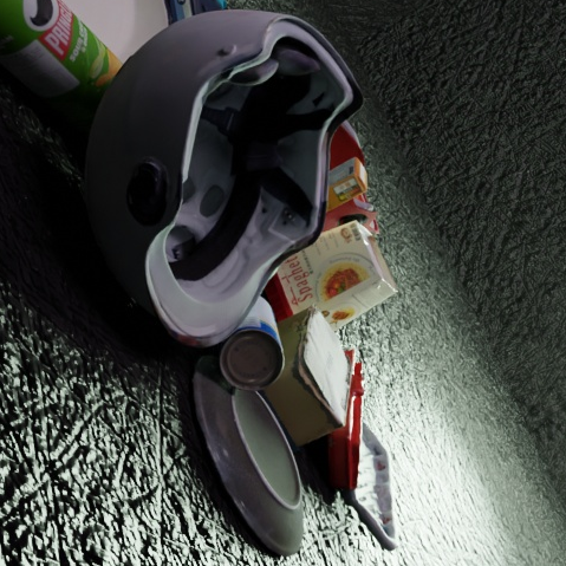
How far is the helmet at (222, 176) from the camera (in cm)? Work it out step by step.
Edge pixels: (322, 34), (112, 272)
Physical span ≈ 24.8 cm
Span in the image = √((322 - 112)² + (272 - 34)²) = 317 px
Focal length ≈ 1080 px
Distance from the camera = focal length · physical span / span in the image = 1080 · 24.8 / 317 = 84.5 cm
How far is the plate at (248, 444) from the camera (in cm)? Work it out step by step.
Edge pixels: (202, 356), (299, 549)
Physical span ≈ 18.0 cm
Span in the image = √((299 - 202)² + (549 - 356)²) = 216 px
Distance from the camera = focal length · physical span / span in the image = 1080 · 18.0 / 216 = 90.0 cm
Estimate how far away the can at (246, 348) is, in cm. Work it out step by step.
Edge pixels: (258, 296), (258, 390)
Physical span ≈ 8.1 cm
Span in the image = 390 - 296 = 94 px
Distance from the camera = focal length · physical span / span in the image = 1080 · 8.1 / 94 = 93.1 cm
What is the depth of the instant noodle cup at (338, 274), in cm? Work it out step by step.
Edge pixels: (275, 315), (380, 250)
Physical span ≈ 13.9 cm
Span in the image = √((380 - 275)² + (315 - 250)²) = 123 px
Distance from the camera = focal length · physical span / span in the image = 1080 · 13.9 / 123 = 122.0 cm
